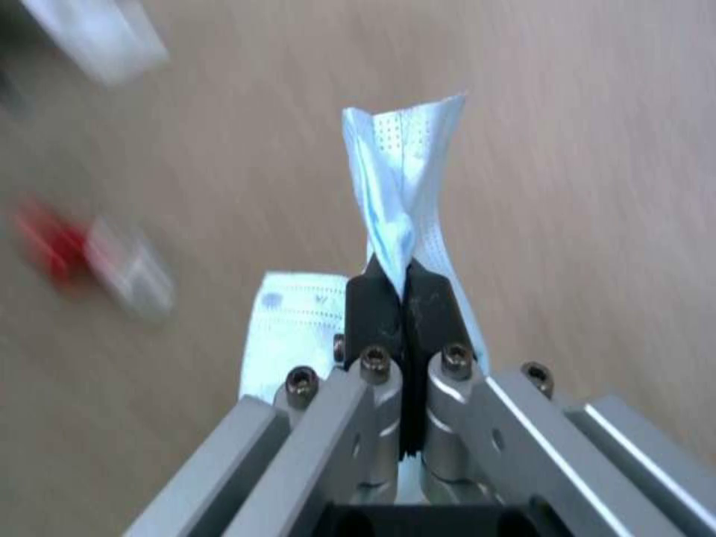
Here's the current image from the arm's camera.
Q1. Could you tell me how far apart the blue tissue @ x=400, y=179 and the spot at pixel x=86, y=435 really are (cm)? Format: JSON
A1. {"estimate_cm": 21.8}

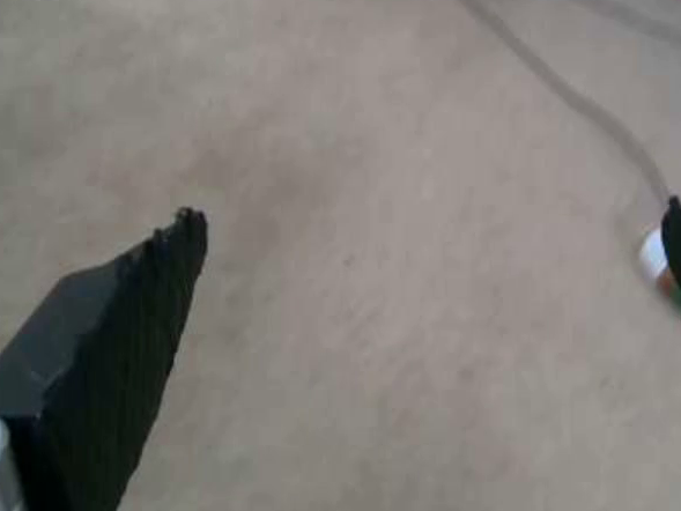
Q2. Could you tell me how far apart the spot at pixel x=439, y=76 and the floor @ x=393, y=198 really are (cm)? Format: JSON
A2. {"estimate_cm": 38.4}

